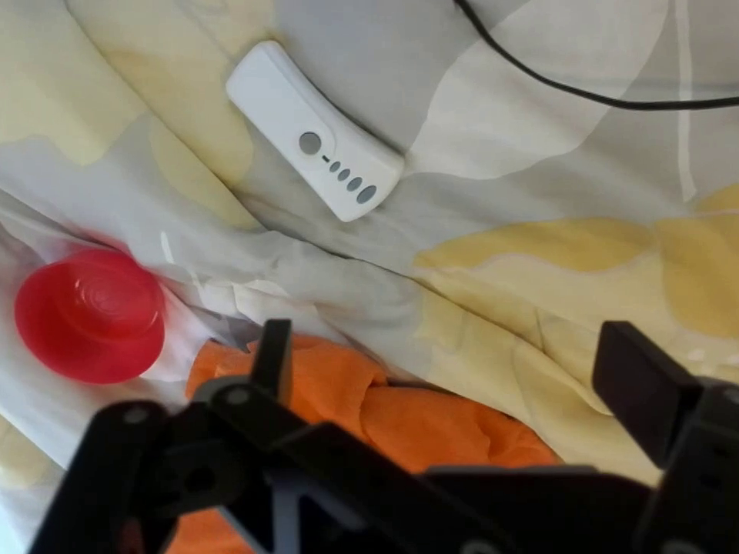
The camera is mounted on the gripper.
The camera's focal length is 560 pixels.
point <14, 477> distance to camera:
550 mm.
lens-to-point <115, 235> distance:
417 mm.
white remote (x, y):
<316, 130>
